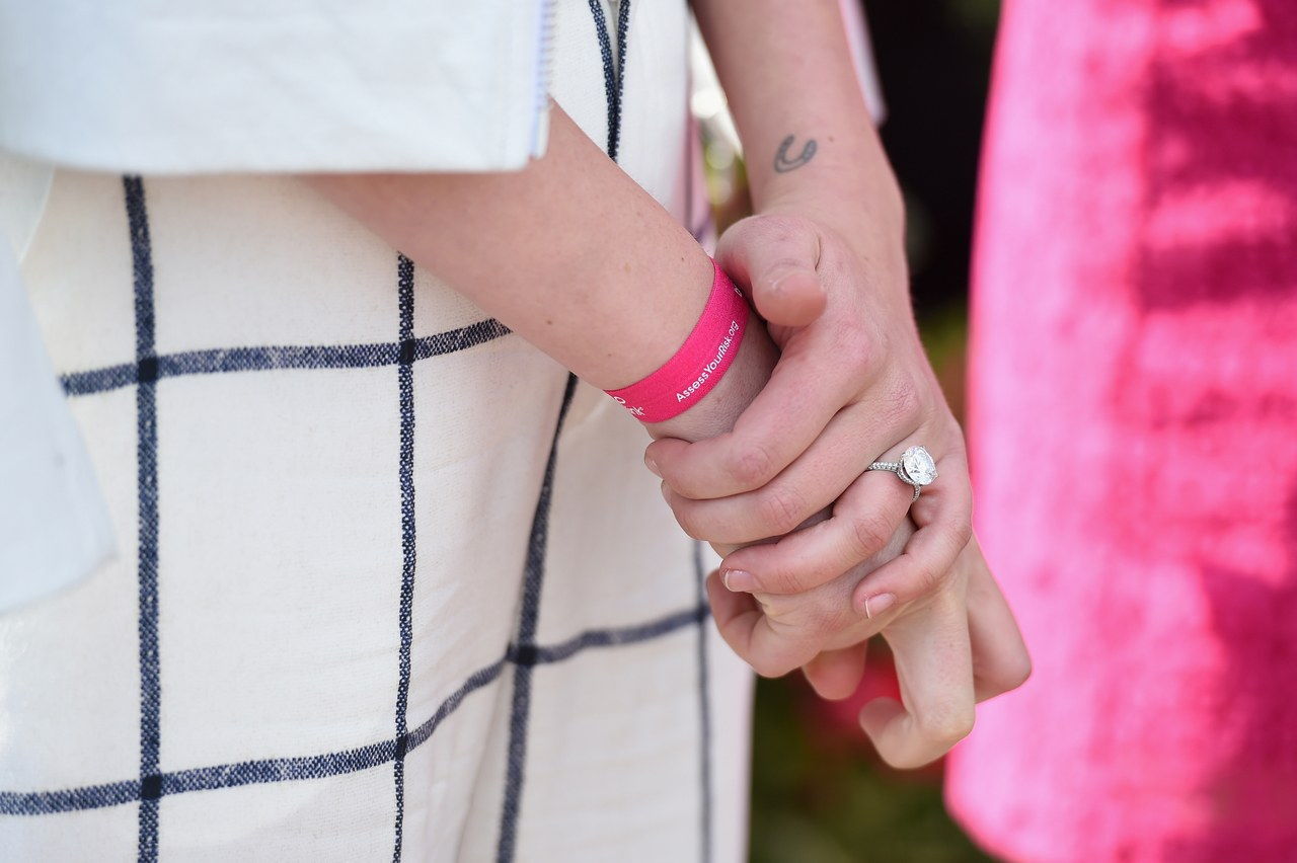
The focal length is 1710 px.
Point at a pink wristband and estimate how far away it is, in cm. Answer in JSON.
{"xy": [693, 359], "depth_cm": 61.0}
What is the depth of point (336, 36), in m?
0.508
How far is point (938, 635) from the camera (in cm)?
68.3
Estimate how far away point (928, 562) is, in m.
0.641
